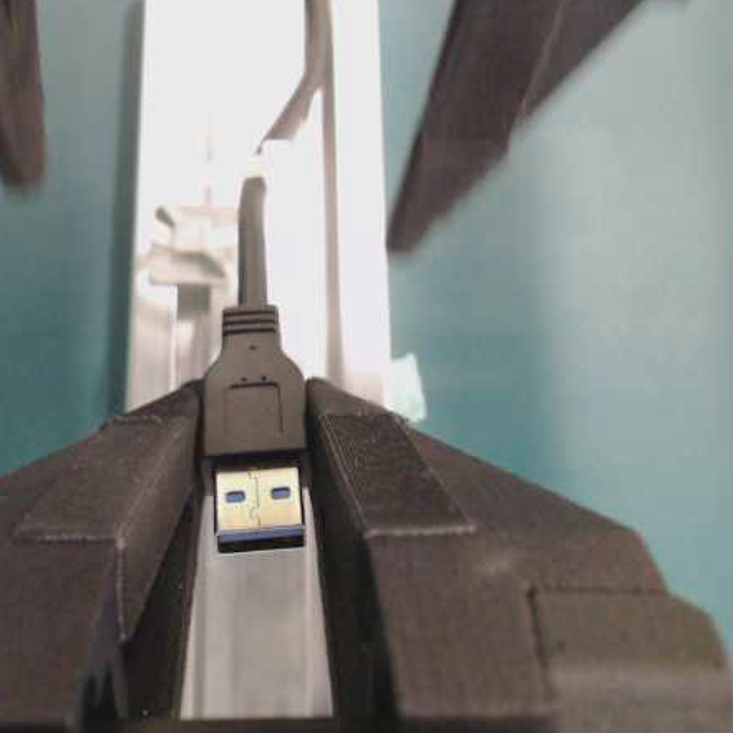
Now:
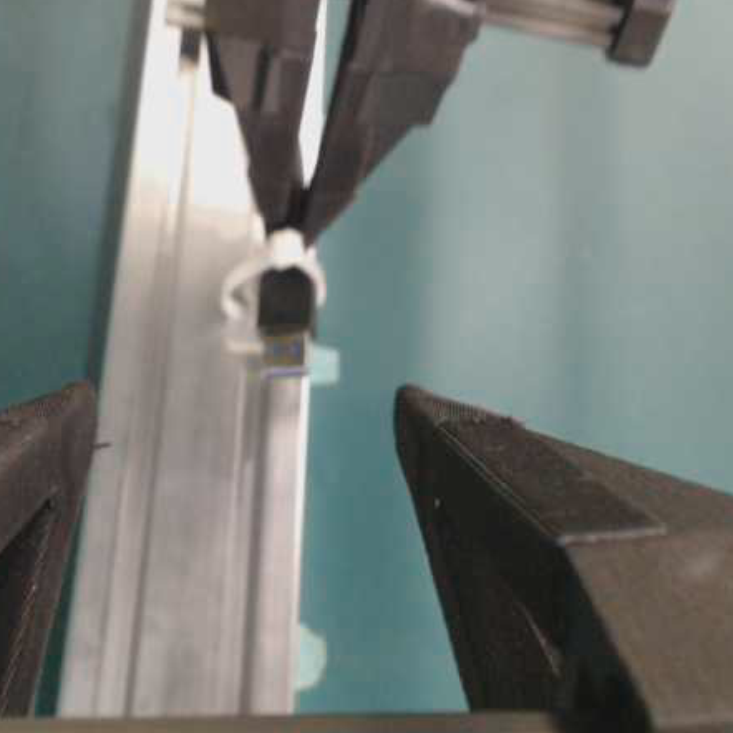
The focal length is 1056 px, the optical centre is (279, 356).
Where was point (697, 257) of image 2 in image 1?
out of view
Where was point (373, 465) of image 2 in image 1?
out of view
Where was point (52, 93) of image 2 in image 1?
[6, 389]
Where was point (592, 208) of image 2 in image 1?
out of view
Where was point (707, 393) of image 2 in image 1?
out of view
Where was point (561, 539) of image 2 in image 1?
on the gripper
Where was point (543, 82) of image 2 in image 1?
[704, 280]
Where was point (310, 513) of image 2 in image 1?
out of view
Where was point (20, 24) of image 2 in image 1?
out of view
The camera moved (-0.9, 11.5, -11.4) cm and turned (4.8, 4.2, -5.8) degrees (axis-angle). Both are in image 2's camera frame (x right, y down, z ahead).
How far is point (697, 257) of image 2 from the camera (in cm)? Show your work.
Same point in image 1: out of view, so can't triangulate
Estimated depth ≈ 36.3 cm
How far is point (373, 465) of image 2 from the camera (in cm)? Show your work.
Same point in image 1: out of view, so can't triangulate
Estimated depth ≈ 32.4 cm
